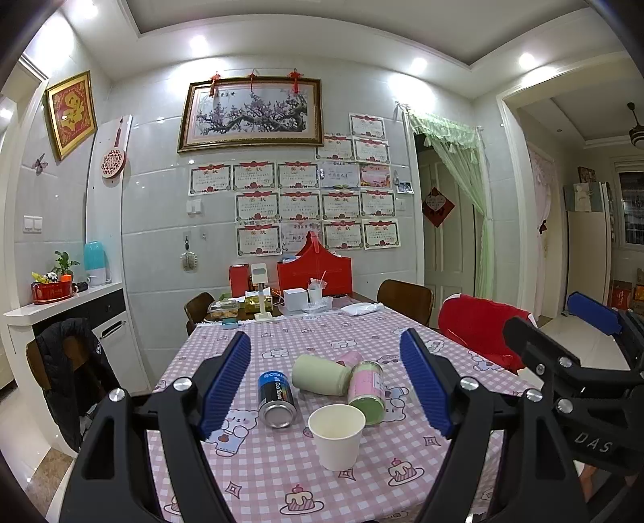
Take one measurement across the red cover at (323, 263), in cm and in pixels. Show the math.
Actual span ≈ 42.1 cm
Opposite edges: (276, 265), (351, 262)
Apparent span = √((351 − 276)² + (265 − 262)²) = 75 px
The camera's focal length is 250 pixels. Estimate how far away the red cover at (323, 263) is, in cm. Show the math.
Distance from the camera = focal length × actual span ÷ apparent span = 250 × 42.1 ÷ 75 = 140.3 cm
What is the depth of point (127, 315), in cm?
124.9
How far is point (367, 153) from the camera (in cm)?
160.4
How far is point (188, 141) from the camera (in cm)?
128.0
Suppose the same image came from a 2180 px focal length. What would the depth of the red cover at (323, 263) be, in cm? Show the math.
Distance from the camera = focal length × actual span ÷ apparent span = 2180 × 42.1 ÷ 75 = 1223.7 cm
